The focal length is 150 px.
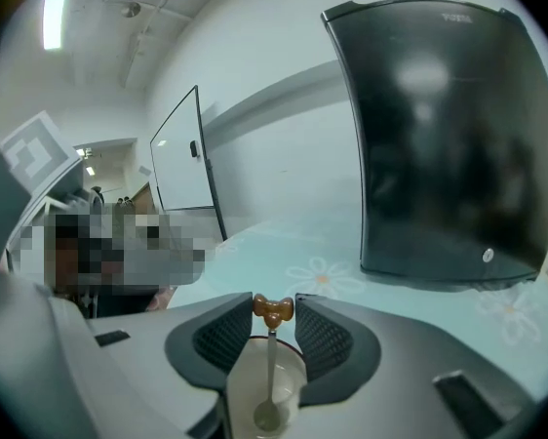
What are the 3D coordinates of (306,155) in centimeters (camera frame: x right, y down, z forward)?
(18.9, -36.9, 80.4)

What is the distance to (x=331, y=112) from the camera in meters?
0.649

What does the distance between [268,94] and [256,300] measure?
100.2 centimetres

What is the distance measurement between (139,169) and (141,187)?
1786 mm

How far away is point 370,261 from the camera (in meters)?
0.212

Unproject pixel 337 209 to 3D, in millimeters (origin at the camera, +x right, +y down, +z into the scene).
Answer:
(304, -49, 671)

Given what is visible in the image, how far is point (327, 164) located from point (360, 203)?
0.275 m

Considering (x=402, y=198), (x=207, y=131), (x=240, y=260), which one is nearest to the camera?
(x=402, y=198)

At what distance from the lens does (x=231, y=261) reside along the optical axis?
0.387m

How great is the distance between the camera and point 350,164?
68.9 centimetres

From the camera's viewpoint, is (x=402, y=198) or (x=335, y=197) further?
(x=335, y=197)

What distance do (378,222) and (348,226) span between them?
0.949 feet

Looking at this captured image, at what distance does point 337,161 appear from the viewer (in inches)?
28.39

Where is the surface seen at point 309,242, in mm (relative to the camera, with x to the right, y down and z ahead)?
(103, 66, 417)

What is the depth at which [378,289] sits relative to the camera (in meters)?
0.202

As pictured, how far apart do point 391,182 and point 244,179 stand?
42.22 inches

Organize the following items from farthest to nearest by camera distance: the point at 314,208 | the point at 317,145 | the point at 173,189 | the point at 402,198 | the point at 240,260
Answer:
the point at 173,189, the point at 314,208, the point at 317,145, the point at 240,260, the point at 402,198

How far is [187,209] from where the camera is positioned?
1213 millimetres

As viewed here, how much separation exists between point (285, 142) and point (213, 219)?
110.0 centimetres

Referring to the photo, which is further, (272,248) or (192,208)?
(192,208)

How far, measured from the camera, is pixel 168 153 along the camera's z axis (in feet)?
3.761

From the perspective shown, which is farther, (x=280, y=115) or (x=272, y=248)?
(x=280, y=115)

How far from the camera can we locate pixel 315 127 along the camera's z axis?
721 millimetres
